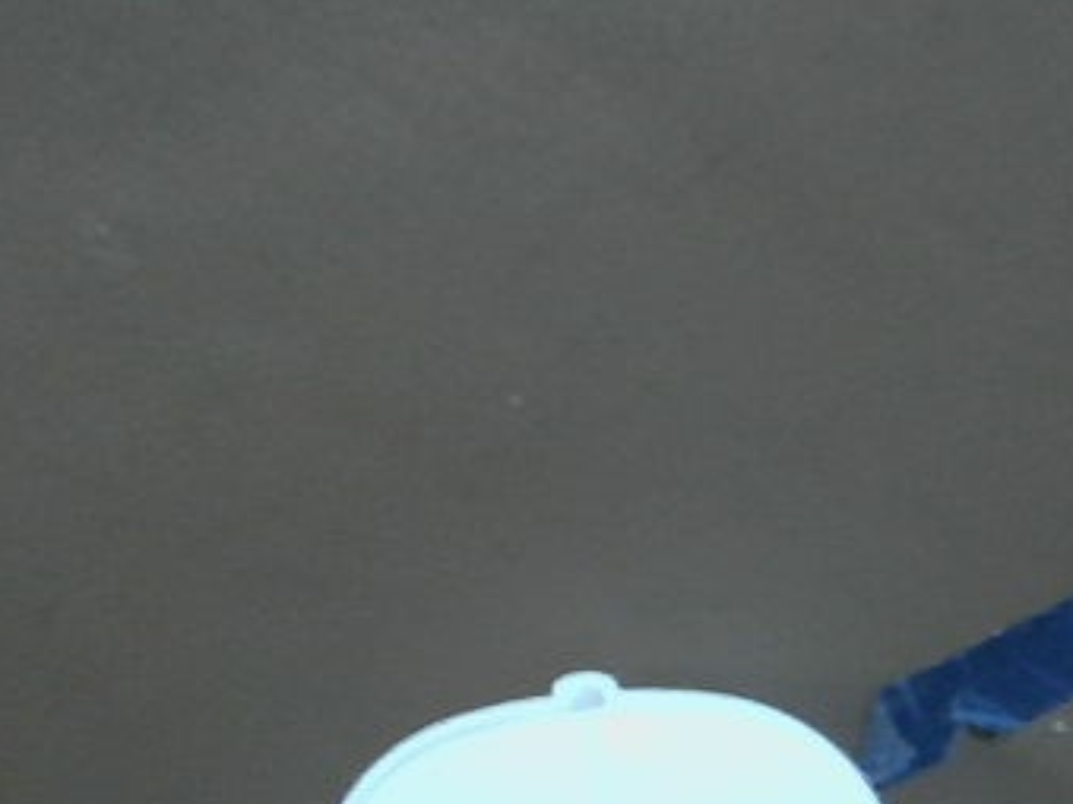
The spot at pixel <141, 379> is 0.00 m above the work surface.
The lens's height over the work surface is 0.13 m.
